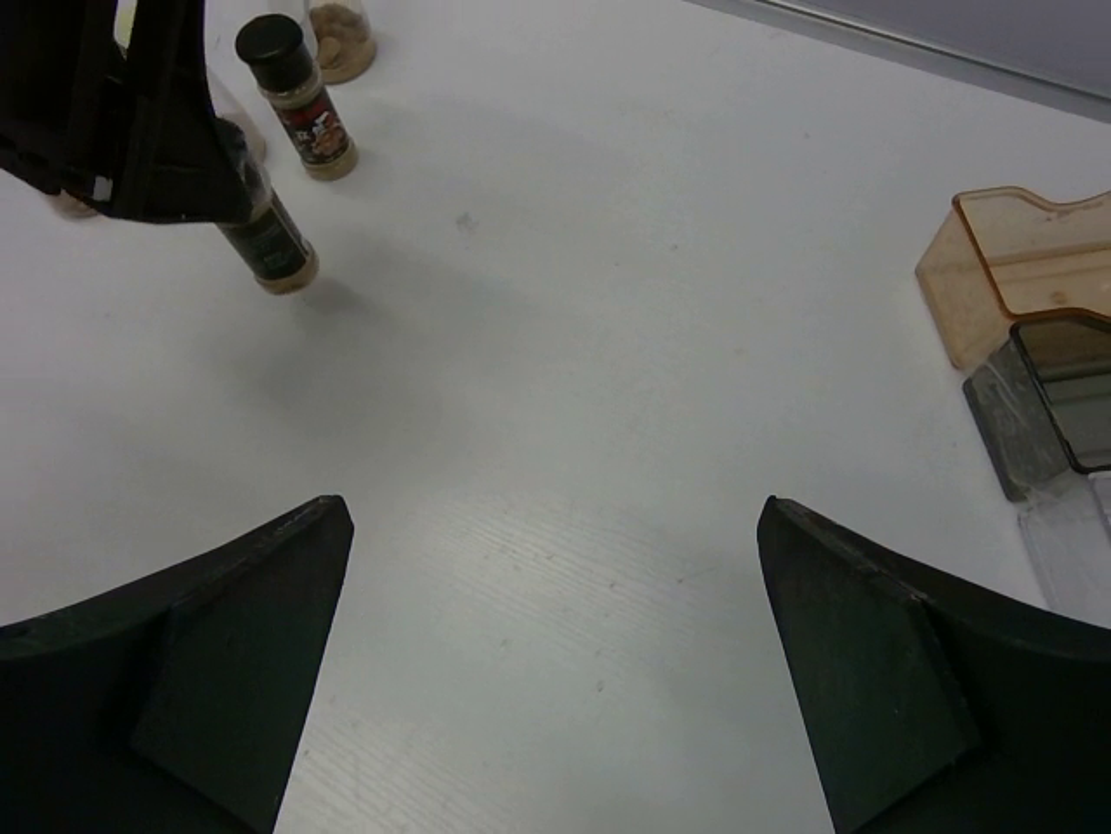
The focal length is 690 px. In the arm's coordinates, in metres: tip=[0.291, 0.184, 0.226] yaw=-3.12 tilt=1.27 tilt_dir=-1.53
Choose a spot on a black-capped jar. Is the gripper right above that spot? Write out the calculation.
Black-capped jar: at (271, 42)
Where the gripper would land: (590, 631)
Offset right in the picture ≈ -0.174 m
Offset up in the picture ≈ 0.318 m
Picture right, in the arm's axes = (cos(yaw), sin(yaw)) = (cos(-3.12), sin(-3.12)) = (-1.000, -0.022)
Picture up, in the arm's axes = (-sin(yaw), cos(yaw)) = (0.022, -1.000)
Move = offset right × picture right + offset up × picture up = -0.174 × (-1.000, -0.022) + 0.318 × (0.022, -1.000) = (0.181, -0.314) m
Goal = tip + move = (0.291, 0.184) + (0.181, -0.314) = (0.472, -0.130) m
Distance to move = √(0.181² + (-0.314)²) = 0.362 m
Lined up (within 0.02 m)? 0.362 ≥ 0.02, so no
